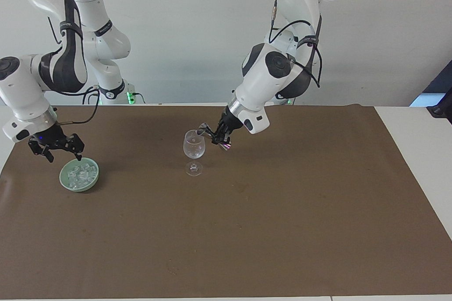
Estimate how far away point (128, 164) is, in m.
1.052
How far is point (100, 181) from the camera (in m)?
1.001
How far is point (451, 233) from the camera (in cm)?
91.9
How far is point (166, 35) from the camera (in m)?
1.615
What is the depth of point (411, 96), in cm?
211.3
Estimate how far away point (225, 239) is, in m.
0.885
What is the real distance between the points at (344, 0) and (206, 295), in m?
1.661
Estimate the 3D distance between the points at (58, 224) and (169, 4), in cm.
124.7
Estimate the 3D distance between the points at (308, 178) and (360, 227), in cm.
23.1
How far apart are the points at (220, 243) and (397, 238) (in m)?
0.595
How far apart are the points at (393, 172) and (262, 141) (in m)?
0.516
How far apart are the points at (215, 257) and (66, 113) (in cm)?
89.9
